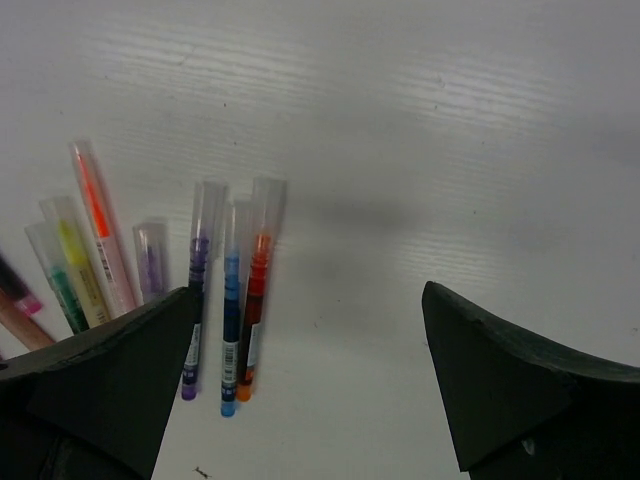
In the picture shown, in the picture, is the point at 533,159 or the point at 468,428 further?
the point at 533,159

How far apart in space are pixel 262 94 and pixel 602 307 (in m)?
0.217

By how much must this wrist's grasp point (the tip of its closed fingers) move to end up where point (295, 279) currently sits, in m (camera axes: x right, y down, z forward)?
(-0.010, 0.001, 0.075)

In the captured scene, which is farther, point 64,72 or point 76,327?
point 76,327

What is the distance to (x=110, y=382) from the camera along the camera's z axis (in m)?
0.089

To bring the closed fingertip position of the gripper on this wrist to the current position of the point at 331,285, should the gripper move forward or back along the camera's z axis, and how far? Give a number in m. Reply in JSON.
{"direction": "forward", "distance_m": 0.075}

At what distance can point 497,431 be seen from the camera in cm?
8.7

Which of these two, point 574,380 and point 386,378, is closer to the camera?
point 574,380

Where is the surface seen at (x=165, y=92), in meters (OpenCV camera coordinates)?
(-0.078, -0.075, 0.196)

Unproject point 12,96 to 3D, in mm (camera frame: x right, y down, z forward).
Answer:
(-159, -75, 201)

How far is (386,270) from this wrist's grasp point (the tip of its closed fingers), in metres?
0.081

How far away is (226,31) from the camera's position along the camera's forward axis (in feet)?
0.608

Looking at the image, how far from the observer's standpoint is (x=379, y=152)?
0.653 feet

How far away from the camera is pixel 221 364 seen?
244 millimetres

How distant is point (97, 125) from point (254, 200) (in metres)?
0.089

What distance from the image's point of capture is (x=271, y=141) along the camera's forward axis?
7.89 inches

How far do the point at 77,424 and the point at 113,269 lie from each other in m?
0.166

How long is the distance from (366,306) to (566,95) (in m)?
0.146

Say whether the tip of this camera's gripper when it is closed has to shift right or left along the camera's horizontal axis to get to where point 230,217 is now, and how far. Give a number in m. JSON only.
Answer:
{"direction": "left", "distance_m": 0.044}

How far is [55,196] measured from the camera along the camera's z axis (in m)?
0.216

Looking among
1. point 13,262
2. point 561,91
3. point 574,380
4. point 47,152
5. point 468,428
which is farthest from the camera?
point 13,262

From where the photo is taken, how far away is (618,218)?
202 mm

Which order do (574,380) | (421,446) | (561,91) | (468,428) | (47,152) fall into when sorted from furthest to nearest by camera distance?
(421,446) → (47,152) → (561,91) → (468,428) → (574,380)

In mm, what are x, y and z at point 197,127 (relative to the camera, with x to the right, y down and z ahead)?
(-63, -59, 200)

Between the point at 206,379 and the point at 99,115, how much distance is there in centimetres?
16.5

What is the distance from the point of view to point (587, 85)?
18.3 centimetres

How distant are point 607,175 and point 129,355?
22.4 centimetres
